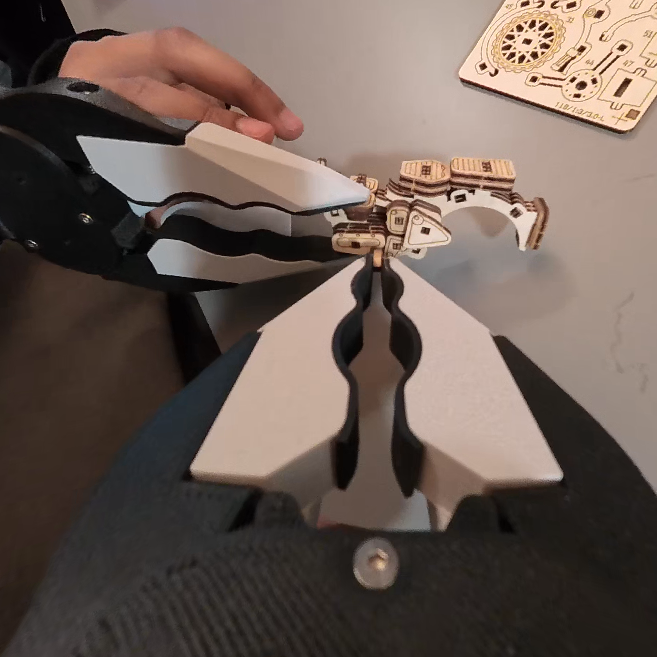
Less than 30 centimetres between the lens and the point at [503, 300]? Yes.
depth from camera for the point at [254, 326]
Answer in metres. I'd estimate 0.240 metres.
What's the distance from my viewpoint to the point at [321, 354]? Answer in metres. Maybe 0.090 metres.
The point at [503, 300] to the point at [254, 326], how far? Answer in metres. Around 0.142 metres, point to point.
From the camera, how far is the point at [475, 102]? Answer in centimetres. Its depth is about 18.2 centimetres.
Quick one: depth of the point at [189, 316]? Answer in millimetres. Depth: 272 millimetres.
